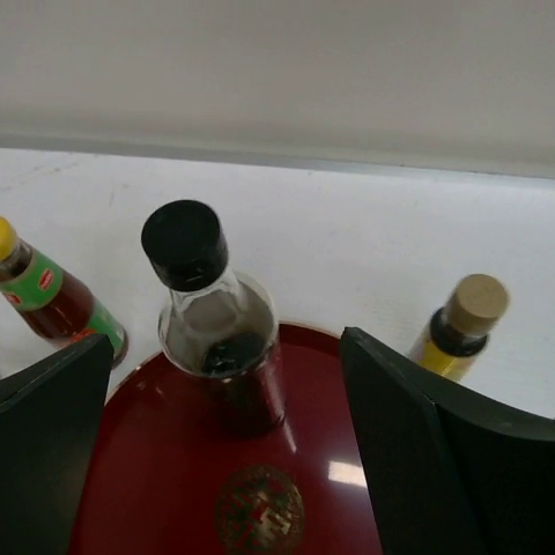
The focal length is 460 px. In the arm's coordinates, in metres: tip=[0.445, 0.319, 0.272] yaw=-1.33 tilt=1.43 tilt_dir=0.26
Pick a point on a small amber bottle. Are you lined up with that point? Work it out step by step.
Small amber bottle: pixel (458, 324)
Going straight down, the gripper lands at: (278, 471)
Error right in the picture: about 0.116 m
Error up in the picture: about 0.053 m
Picture right, in the arm's axes = (cos(yaw), sin(yaw)) = (cos(-1.33), sin(-1.33)) = (0.238, -0.971)
Picture up, in the arm's axes = (-sin(yaw), cos(yaw)) = (0.971, 0.238)
Move = error right * picture right + error up * picture up = 0.116 * (0.238, -0.971) + 0.053 * (0.971, 0.238) = (0.079, -0.100) m
New position = tip + move = (0.445, 0.319) + (0.079, -0.100) = (0.524, 0.219) m
Length of the move = sqrt(0.079^2 + (-0.100)^2) = 0.127 m
Lined up (within 0.02 m)? 0.127 >= 0.02, so no
